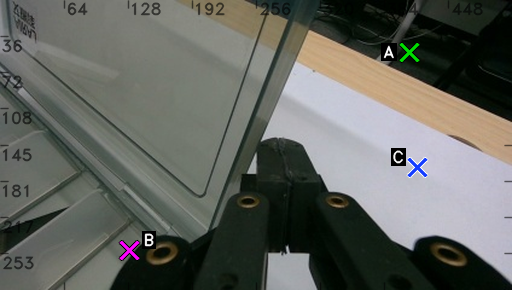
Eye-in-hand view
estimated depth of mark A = 149.2 centimeters
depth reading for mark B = 13.8 centimeters
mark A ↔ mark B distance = 175.4 centimeters
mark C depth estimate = 18.9 centimeters
